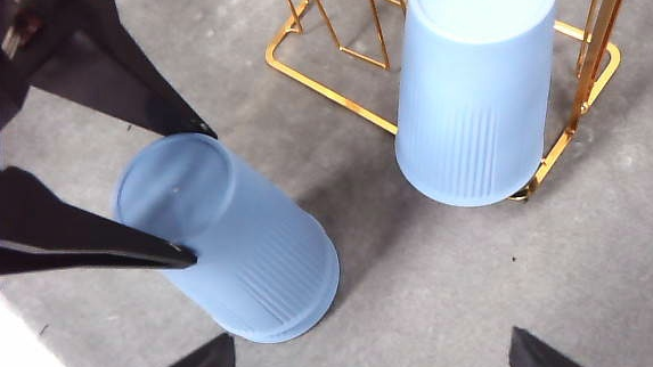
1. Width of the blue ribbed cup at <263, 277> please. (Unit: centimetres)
6.5
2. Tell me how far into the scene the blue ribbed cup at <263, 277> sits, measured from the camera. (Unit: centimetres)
24.6
